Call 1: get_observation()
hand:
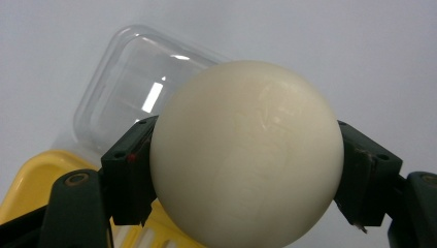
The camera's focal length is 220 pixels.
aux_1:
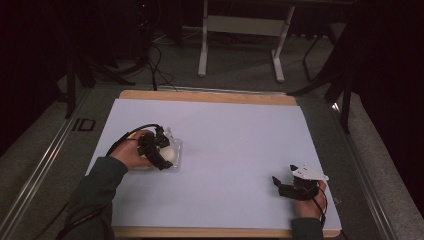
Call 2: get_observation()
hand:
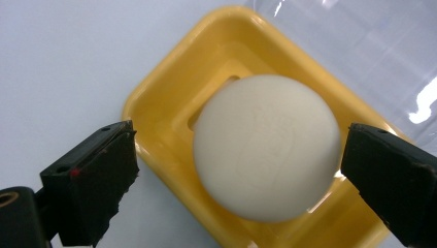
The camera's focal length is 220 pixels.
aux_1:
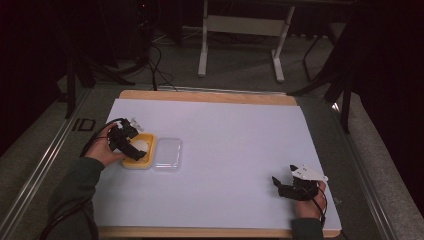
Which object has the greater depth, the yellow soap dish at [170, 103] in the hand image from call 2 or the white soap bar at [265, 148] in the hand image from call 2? yellow soap dish
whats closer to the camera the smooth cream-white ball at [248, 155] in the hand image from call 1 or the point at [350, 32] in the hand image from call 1 smooth cream-white ball at [248, 155] in the hand image from call 1
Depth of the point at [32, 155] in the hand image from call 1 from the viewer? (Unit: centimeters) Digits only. 17.1
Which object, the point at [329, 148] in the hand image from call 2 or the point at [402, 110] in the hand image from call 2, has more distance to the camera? point at [402, 110] in the hand image from call 2
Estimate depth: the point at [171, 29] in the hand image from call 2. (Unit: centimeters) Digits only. 15.6
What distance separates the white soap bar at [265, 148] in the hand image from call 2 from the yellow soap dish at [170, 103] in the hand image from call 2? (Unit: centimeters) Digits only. 6.9
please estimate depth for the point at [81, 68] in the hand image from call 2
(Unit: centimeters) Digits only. 16.4
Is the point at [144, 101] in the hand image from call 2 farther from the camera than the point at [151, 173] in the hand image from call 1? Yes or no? Yes
